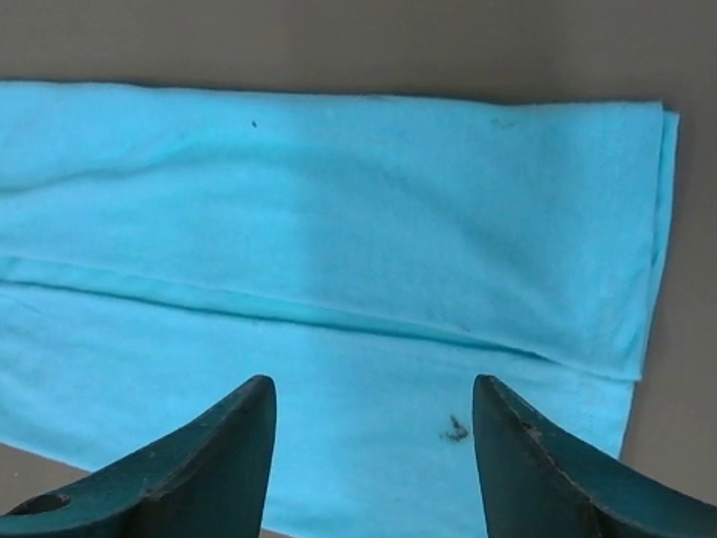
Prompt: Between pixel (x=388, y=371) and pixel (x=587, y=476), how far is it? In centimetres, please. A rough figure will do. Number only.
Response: 19

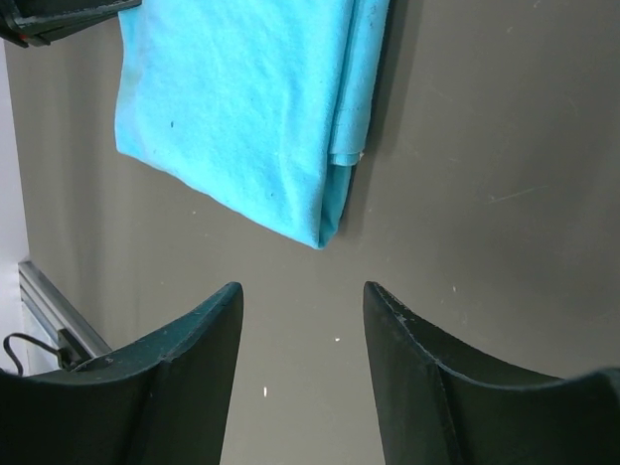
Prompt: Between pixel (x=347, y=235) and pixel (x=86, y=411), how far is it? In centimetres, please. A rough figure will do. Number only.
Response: 17

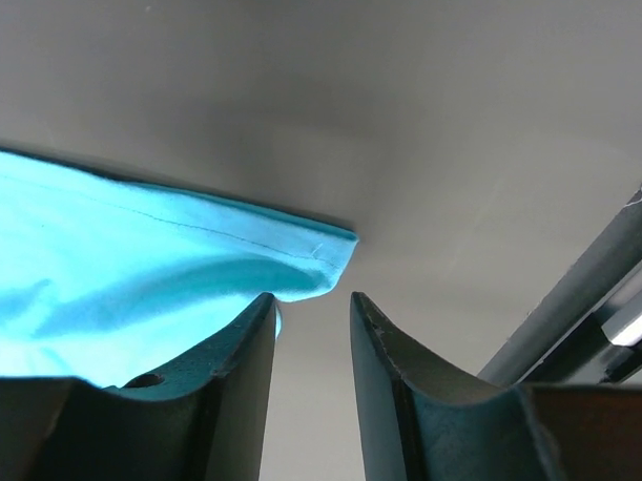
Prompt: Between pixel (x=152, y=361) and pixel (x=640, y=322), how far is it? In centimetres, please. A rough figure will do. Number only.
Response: 23

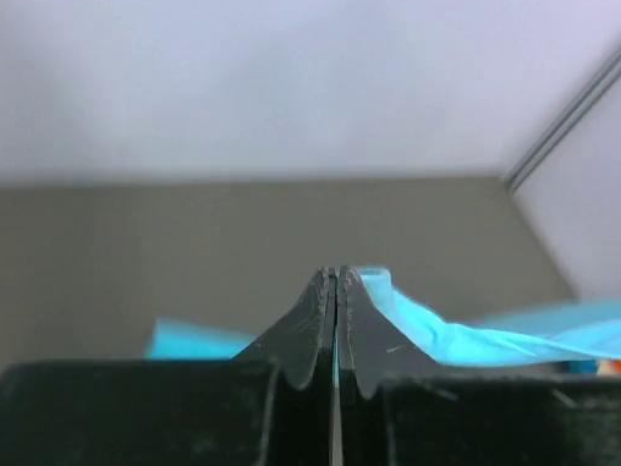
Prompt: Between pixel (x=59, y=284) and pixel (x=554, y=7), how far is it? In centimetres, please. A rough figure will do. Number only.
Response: 83

